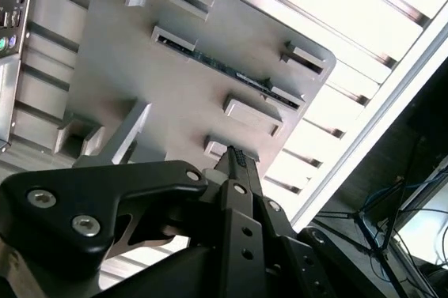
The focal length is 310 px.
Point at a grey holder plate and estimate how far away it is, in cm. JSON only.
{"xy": [224, 74], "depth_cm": 27.7}
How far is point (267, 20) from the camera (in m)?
0.269
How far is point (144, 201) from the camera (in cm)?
9.8
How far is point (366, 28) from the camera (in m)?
0.276
